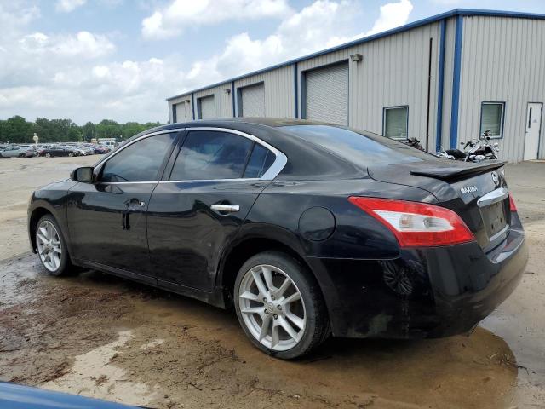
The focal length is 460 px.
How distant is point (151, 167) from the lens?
12.1ft

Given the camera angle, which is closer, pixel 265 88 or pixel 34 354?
pixel 34 354

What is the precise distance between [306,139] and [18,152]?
54.7 m

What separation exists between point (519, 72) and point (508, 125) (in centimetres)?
168

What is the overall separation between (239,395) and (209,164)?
158 cm

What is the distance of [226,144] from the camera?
325cm

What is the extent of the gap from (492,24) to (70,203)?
13642 mm

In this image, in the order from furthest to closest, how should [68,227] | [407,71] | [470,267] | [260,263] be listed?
[407,71] > [68,227] > [260,263] > [470,267]

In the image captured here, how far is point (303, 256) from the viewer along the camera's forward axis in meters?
2.55

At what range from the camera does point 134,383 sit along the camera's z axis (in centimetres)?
262

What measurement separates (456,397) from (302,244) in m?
1.14

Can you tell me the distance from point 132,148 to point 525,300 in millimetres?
3499

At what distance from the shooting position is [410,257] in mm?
2264

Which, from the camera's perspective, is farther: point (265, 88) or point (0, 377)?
point (265, 88)

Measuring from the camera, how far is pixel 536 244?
5234 millimetres

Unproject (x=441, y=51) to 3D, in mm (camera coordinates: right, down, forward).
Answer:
(5019, -4539, 13641)

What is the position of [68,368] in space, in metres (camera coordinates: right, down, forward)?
(-1.25, 1.00, 2.81)

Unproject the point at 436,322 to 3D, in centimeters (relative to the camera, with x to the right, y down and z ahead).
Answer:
(82, 59, 230)

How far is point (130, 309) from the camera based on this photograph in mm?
3773

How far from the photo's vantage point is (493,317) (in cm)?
344

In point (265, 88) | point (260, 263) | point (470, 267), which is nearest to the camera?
point (470, 267)

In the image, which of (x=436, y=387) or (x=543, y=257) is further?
(x=543, y=257)

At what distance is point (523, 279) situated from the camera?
13.6ft
